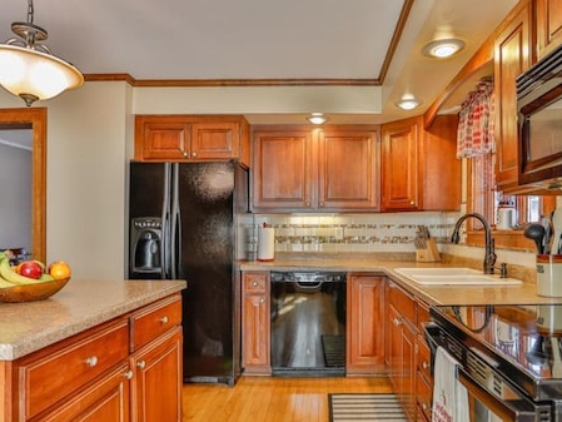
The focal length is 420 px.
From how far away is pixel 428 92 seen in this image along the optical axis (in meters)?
2.84

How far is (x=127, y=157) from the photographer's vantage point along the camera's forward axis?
11.3 ft

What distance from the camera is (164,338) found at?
2.04m

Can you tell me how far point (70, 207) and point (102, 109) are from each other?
2.61 ft

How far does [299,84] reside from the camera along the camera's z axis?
3411mm

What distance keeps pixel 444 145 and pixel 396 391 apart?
1.93 meters

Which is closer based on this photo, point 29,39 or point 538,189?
point 538,189

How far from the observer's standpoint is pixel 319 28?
2540 mm

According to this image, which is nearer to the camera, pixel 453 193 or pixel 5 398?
pixel 5 398

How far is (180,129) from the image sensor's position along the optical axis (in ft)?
11.7

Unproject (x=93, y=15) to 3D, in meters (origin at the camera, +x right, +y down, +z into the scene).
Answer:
(-1.04, -1.09, 2.56)

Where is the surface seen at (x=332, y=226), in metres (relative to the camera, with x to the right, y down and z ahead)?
(0.49, 0.14, 3.96)

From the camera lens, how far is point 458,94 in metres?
2.71

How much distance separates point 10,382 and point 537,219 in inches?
94.5

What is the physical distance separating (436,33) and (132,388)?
207 centimetres

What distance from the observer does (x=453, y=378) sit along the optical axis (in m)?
1.22

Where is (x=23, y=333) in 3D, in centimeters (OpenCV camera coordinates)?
(-67, 32, 117)

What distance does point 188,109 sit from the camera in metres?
3.55

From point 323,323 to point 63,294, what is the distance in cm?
195

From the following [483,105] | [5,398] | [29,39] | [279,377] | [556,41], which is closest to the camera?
[5,398]

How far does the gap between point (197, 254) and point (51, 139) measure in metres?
1.47

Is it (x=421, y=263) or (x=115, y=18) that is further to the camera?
(x=421, y=263)

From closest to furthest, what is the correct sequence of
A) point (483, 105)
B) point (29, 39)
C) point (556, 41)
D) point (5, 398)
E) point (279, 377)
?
point (5, 398)
point (556, 41)
point (29, 39)
point (483, 105)
point (279, 377)
